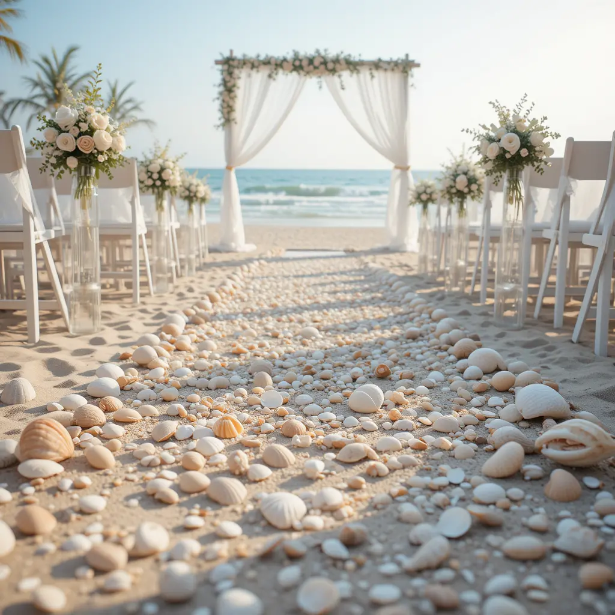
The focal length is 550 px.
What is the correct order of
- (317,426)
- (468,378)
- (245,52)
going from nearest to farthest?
(317,426) → (468,378) → (245,52)

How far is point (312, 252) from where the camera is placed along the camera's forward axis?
854 cm

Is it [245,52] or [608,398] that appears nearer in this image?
[608,398]

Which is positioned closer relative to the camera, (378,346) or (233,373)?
(233,373)

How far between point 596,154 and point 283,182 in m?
27.4

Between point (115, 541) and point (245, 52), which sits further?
point (245, 52)

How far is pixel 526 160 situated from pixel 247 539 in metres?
2.87

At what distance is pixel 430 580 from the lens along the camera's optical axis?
1.07 metres

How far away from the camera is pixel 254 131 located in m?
8.23

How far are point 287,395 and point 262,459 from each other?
58 centimetres

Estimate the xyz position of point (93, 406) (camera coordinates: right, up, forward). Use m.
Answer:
(-0.75, -0.35, 1.92)

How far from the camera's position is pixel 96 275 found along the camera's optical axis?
10.7ft

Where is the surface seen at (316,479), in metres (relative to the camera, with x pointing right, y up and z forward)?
(0.03, -0.48, 1.53)

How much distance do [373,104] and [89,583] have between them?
818 centimetres

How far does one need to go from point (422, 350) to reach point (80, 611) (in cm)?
223

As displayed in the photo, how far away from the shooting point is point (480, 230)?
4469 millimetres

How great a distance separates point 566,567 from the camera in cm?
111

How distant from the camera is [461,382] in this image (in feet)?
7.55

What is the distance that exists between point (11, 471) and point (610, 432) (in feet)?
5.97

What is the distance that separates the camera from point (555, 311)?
332cm

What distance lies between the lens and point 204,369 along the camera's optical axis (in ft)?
8.55

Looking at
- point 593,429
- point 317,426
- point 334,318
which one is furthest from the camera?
point 334,318

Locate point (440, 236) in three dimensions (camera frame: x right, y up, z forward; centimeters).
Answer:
(129, 69, 534)
